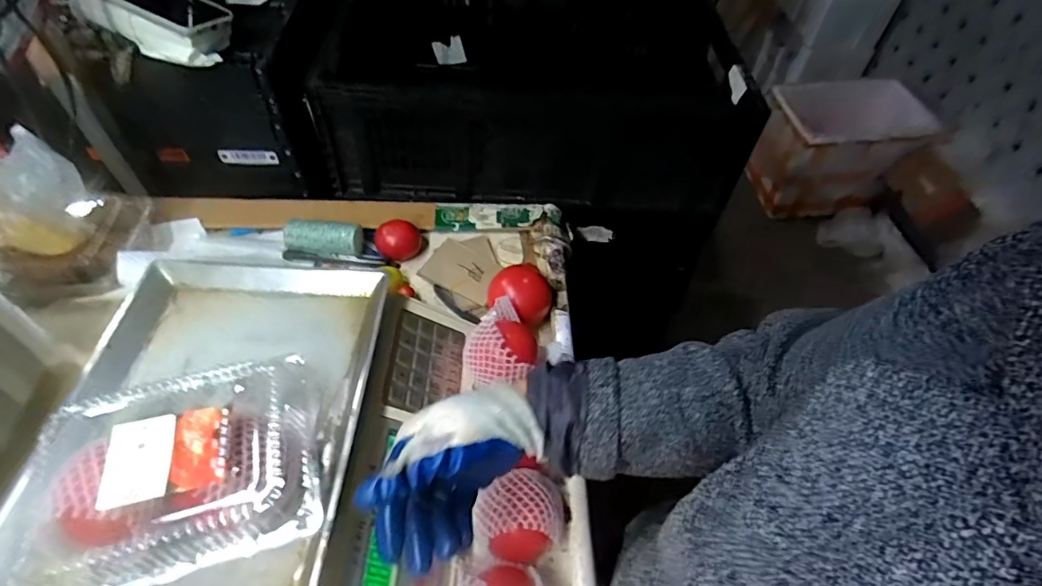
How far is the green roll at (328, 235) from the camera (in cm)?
71.4
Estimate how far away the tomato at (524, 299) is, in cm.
66.0
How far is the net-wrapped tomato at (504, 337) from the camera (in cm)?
59.2
